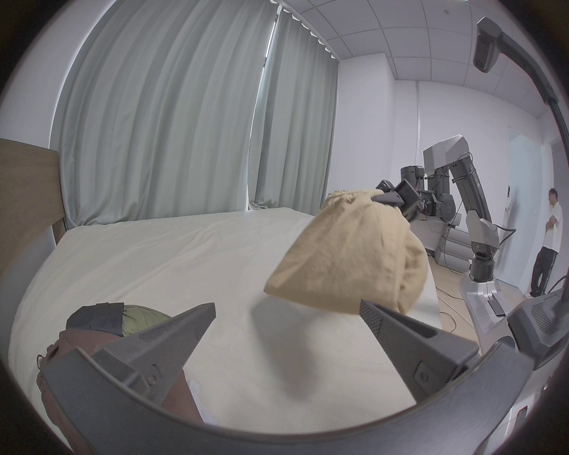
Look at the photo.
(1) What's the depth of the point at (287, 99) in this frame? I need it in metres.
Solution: 1.30 m
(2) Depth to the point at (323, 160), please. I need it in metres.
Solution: 2.05 m
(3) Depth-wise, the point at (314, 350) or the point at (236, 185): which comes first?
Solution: the point at (314, 350)
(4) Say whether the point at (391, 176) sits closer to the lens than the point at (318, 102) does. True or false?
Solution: false
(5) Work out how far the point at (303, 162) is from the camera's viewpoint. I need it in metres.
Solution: 1.80 m
